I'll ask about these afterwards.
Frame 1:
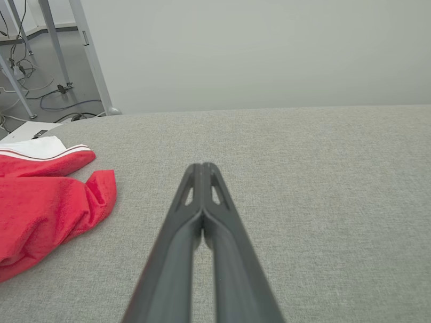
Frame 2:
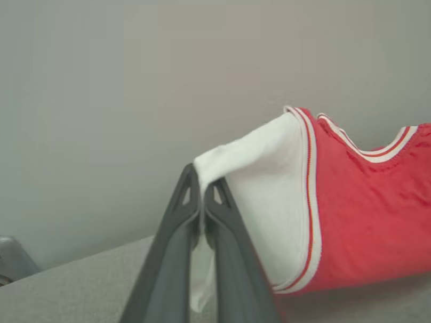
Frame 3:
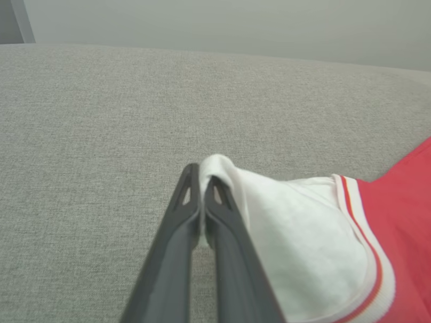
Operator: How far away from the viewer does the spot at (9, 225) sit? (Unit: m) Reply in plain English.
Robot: I'd say 0.159 m.
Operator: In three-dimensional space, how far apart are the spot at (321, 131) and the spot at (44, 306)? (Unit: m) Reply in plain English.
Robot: Just about 0.269 m.
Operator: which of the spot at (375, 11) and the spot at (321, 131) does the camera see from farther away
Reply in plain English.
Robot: The spot at (375, 11) lies farther out.
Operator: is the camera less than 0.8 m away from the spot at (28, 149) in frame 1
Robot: yes
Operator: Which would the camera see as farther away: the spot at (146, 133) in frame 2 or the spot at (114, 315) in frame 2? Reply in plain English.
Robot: The spot at (146, 133) in frame 2, I'd say.
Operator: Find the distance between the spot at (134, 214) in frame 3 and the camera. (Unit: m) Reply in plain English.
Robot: It's 0.179 m away.
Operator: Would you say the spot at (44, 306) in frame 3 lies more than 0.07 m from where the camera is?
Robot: yes
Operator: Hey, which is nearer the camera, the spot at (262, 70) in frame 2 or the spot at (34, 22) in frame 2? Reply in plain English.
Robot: Should be the spot at (34, 22) in frame 2.
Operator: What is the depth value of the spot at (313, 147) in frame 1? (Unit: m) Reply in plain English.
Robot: It's about 0.354 m away.
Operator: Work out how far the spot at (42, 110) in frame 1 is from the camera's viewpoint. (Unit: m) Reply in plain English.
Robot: Roughly 1.288 m from the viewpoint.
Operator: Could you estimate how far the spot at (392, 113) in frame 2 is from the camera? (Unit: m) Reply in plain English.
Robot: 0.595 m or so.
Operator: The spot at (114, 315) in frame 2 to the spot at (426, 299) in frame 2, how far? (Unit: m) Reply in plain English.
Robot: Approximately 0.282 m.
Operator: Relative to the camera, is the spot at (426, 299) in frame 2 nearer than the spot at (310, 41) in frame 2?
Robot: yes
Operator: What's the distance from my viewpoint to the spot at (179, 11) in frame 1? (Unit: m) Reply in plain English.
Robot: About 0.556 m from the camera.
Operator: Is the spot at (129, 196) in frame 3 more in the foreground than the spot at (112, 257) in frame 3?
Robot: no
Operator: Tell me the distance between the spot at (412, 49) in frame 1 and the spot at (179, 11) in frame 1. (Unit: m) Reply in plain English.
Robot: I'd say 0.517 m.
